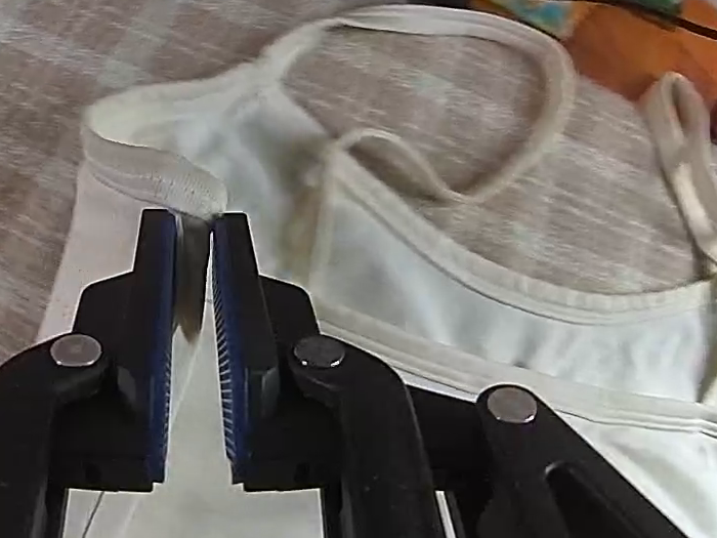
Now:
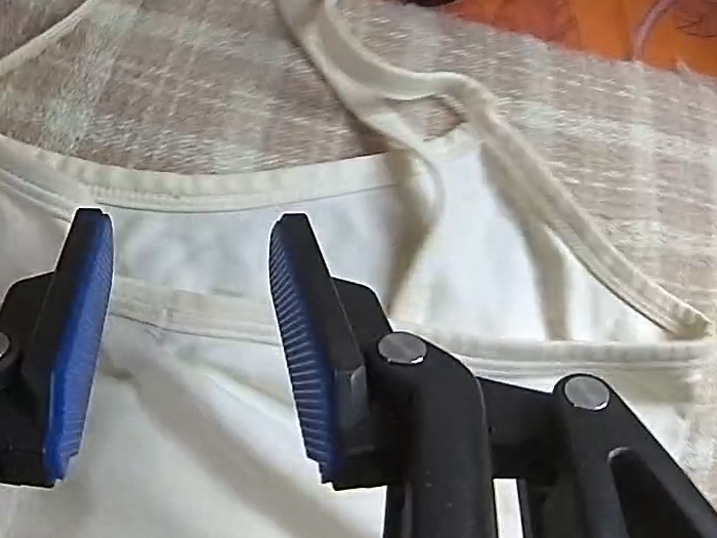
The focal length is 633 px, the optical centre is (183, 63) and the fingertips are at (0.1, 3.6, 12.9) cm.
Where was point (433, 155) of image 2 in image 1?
out of view
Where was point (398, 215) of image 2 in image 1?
[713, 327]
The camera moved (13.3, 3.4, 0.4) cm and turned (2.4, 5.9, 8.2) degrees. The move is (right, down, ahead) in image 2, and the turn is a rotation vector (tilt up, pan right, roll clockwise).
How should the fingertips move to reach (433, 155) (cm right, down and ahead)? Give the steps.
Same point in image 1: out of view, so can't triangulate
Depth ≈ 17.9 cm
Right of the camera ≈ 7.5 cm
Down from the camera ≈ 2.8 cm
Offset = (right, down, depth) − fingertips = (7.5, 2.8, 17.9) − (0.1, 3.6, 12.9) = (7.4, -0.8, 5.0) cm
Between the fingers? no
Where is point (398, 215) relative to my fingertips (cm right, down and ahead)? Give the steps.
Same point in image 1: (713, 327)
Lens distortion: too large to triangulate
Depth ≈ 17.0 cm
Right of the camera ≈ 6.2 cm
Down from the camera ≈ 4.4 cm
Offset = (right, down, depth) − fingertips = (6.2, 4.4, 17.0) − (0.1, 3.6, 12.9) = (6.1, 0.8, 4.1) cm
Between the fingers? no
